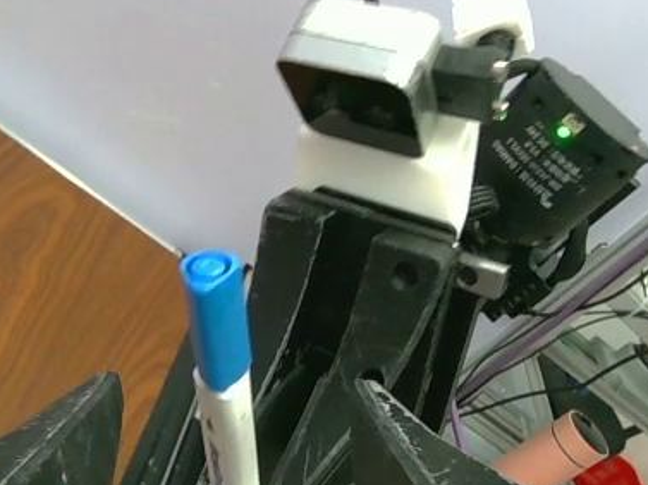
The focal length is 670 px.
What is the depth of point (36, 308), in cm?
58.8
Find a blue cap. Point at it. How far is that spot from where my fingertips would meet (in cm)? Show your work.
Where the fingertips would meet: pixel (233, 391), depth ≈ 14.8 cm
Blue cap: pixel (212, 274), depth ≈ 12.8 cm
Forward = object depth - fingertip depth = 12.8 - 14.8 = -2.0 cm
Right of the fingertips ≈ -0.3 cm
Down from the fingertips ≈ -2.6 cm
Distance = sqrt(forward^2 + right^2 + down^2) = sqrt((-2.0)^2 + (-0.3)^2 + (-2.6)^2) = 3.3 cm
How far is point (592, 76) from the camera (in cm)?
65.0
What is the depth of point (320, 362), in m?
0.225
